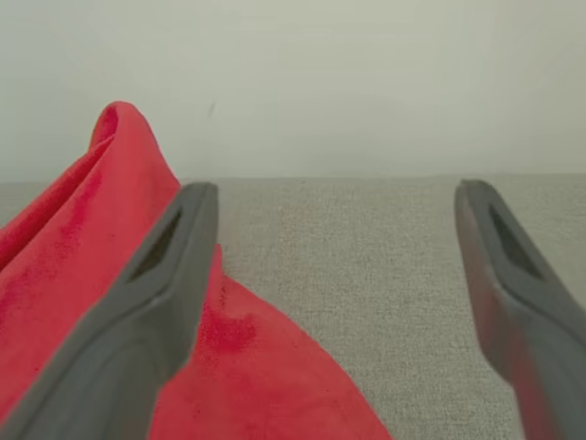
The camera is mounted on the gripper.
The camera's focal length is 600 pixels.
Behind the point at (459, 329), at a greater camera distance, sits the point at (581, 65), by 22.4 cm.
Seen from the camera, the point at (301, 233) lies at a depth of 40.9 cm.
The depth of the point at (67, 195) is 36.1 cm.
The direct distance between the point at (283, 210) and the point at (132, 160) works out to 12.7 cm.
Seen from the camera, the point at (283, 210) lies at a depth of 43.8 cm.
